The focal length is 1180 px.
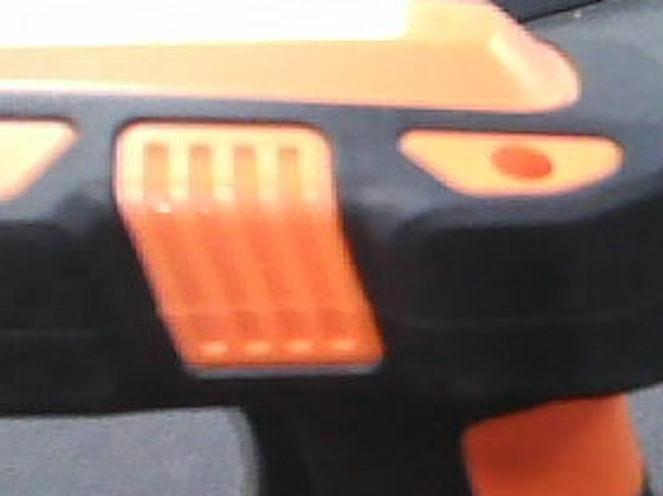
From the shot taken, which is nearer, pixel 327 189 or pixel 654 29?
pixel 327 189

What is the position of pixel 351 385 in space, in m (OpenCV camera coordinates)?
(0.002, 0.015, 0.127)

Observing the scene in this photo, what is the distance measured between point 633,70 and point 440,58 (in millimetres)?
24

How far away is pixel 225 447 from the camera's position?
40.1cm

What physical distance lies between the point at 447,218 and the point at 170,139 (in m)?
0.03

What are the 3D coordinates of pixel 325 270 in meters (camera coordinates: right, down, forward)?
(-0.001, 0.002, 0.121)

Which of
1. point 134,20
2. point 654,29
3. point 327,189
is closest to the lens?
point 327,189

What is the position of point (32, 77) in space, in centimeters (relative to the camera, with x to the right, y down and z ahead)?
(-3.3, -1.9, 13.3)

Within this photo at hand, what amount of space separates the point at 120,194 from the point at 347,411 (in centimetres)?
4.2

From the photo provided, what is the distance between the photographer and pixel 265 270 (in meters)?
0.12

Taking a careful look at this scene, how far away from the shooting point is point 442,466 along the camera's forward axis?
0.15 metres

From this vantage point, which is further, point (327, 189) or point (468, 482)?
point (468, 482)

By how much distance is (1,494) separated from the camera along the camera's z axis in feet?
1.37

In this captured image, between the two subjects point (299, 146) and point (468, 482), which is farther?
point (468, 482)

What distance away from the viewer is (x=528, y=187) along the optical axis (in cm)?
12.0

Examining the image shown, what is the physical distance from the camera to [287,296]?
122 millimetres

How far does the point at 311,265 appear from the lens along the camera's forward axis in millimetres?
120

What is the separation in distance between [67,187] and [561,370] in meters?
0.05

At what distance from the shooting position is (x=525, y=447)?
0.479ft

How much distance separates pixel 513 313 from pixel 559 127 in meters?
0.02

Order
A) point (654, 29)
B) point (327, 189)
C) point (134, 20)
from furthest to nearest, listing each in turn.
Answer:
point (654, 29) → point (134, 20) → point (327, 189)

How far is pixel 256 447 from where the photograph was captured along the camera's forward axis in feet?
0.51
